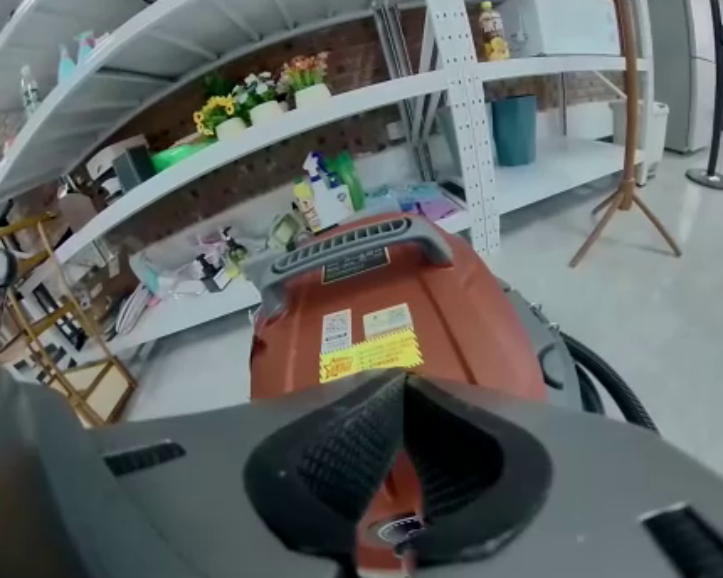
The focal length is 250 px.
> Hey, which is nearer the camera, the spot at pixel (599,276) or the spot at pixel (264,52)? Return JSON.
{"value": "spot at pixel (599,276)"}
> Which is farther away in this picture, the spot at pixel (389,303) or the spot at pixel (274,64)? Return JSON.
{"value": "spot at pixel (274,64)"}
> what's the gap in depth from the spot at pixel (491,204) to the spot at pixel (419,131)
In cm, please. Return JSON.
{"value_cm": 30.7}
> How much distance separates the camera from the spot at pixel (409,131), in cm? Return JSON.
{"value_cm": 105.4}
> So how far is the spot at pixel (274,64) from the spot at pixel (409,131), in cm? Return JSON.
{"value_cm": 71.6}
